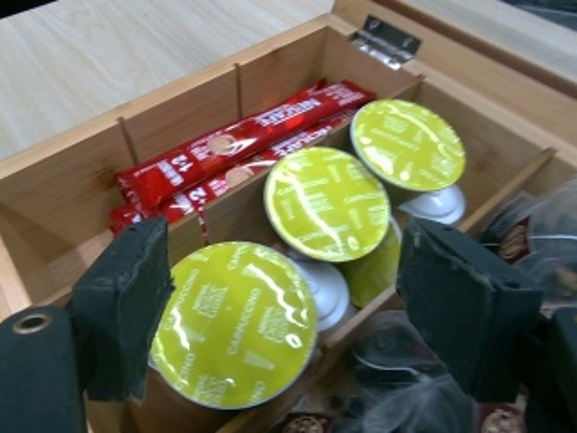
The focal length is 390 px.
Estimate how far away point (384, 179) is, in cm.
16.6
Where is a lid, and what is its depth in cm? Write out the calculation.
Location: (235, 336)
Endpoints: (216, 406), (260, 247)
Apparent size = √((260 − 216)² + (406 − 247)²) = 165 px
Real size ≈ 5.2 cm
Depth = focal length × real size / apparent size = 390 × 5.2 / 165 = 12.3 cm
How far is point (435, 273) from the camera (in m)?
0.080
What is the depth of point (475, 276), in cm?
6.9
